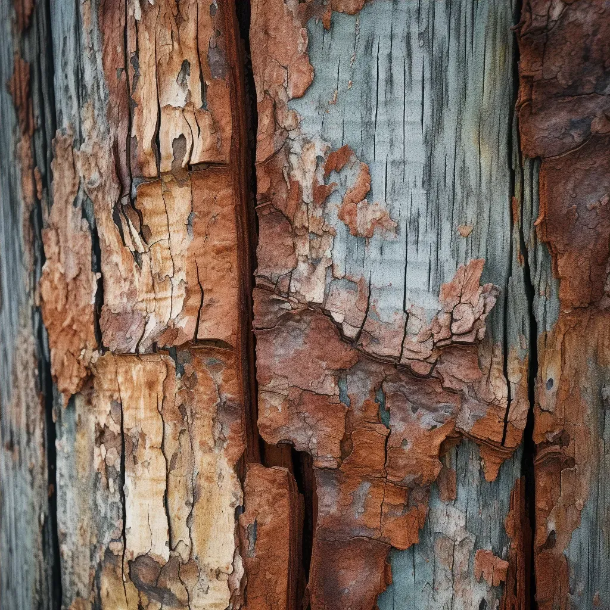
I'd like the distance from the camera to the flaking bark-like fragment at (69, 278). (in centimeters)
38.6 cm or so.
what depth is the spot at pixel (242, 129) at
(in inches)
13.9 in or so.
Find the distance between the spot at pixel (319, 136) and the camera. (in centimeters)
That's 34.4 cm.
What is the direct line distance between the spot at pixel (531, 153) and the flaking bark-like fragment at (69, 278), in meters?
About 0.225 m, straight-line.
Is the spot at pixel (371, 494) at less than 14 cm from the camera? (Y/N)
N
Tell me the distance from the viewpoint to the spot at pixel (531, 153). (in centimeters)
Maybe 33.6 cm.
